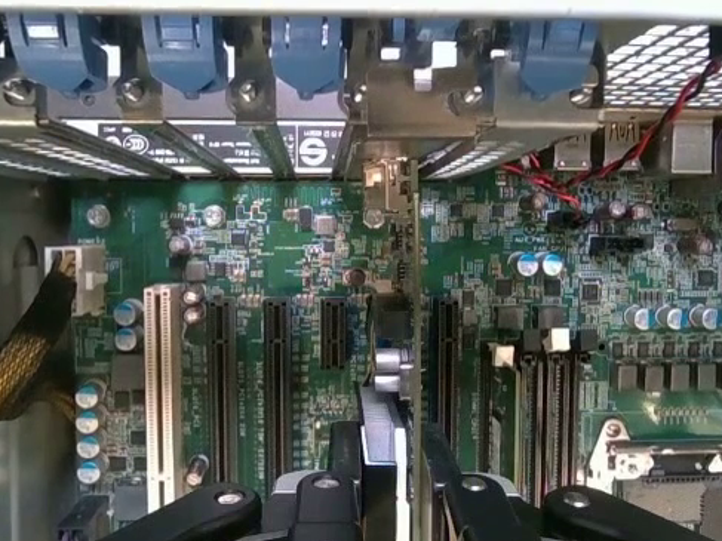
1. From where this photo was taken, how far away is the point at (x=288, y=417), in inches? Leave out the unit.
8.5
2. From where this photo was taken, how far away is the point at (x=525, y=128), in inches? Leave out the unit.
4.3
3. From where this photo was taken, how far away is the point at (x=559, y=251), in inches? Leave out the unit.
8.8
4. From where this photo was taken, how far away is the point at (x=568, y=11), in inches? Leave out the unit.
2.6
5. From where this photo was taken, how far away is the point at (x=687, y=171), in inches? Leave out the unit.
7.7
